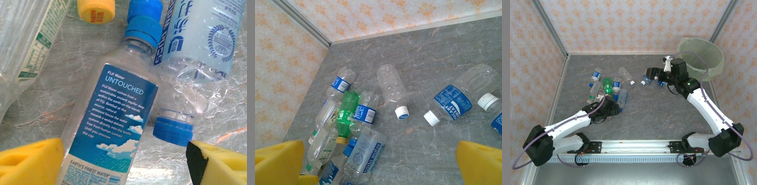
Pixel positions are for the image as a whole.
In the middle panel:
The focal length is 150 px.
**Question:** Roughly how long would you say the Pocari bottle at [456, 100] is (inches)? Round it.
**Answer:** 6 inches.

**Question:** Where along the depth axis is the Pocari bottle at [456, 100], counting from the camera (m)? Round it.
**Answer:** 0.29 meters.

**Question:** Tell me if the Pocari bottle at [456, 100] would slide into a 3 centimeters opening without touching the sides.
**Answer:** No.

